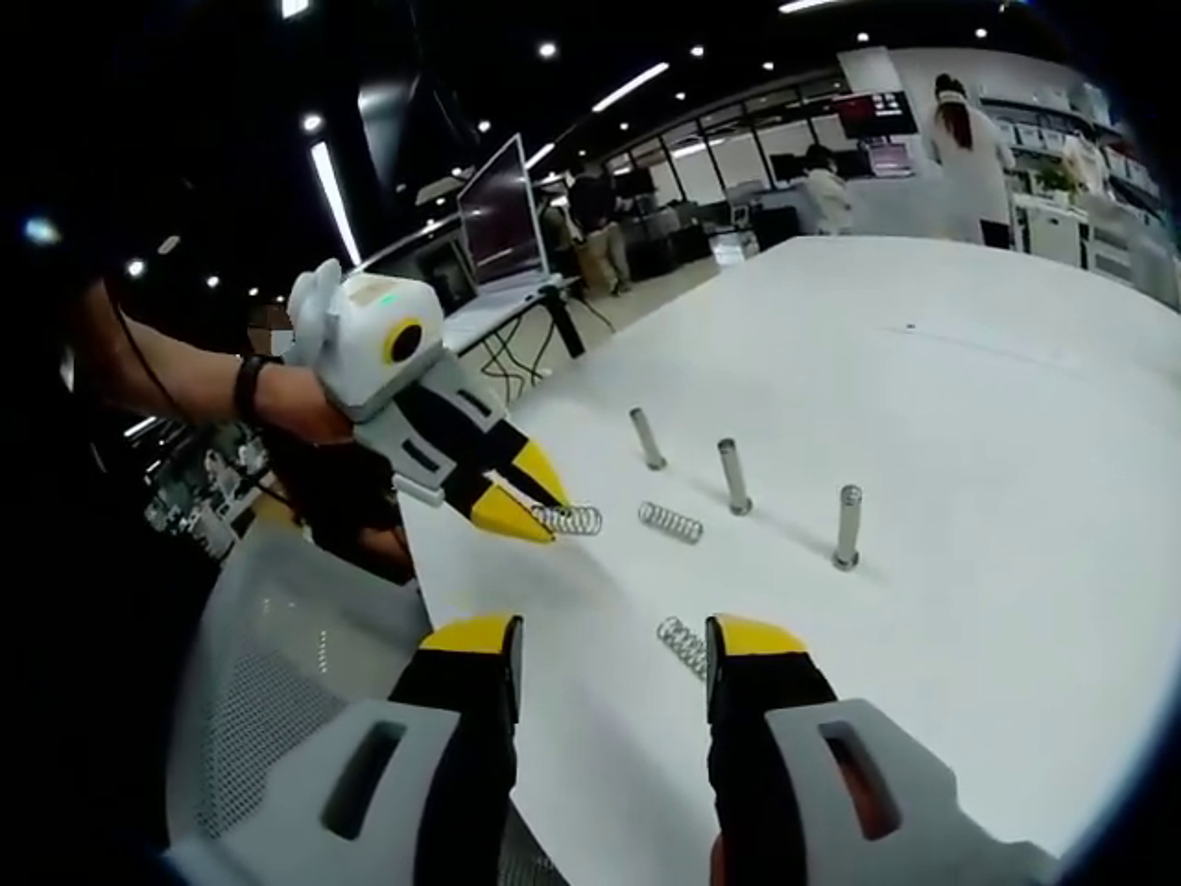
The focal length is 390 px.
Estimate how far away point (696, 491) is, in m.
0.29
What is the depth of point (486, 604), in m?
0.28
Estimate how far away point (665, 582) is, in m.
0.24
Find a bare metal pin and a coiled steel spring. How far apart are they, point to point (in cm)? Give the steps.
Bare metal pin: pixel (846, 558), depth: about 18.6 cm
Coiled steel spring: pixel (563, 521), depth: about 21.6 cm
Gap in the image plane: about 16.1 cm
Depth gap = 21.6 - 18.6 = 3.0 cm
Total distance = sqrt(gap in the image plane^2 + depth gap^2) = sqrt(16.1^2 + 3.0^2) = 16.4 cm
